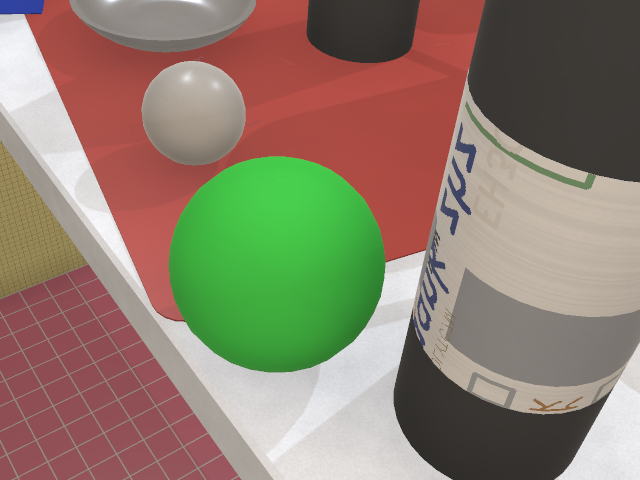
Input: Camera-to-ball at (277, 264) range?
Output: 19.9 cm
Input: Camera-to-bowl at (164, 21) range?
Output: 40.6 cm
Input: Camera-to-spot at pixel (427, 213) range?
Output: 30.9 cm
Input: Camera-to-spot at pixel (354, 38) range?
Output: 38.8 cm
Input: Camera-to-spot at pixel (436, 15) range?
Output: 44.6 cm
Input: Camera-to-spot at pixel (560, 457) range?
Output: 21.1 cm
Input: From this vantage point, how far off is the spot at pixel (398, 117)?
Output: 36.1 cm
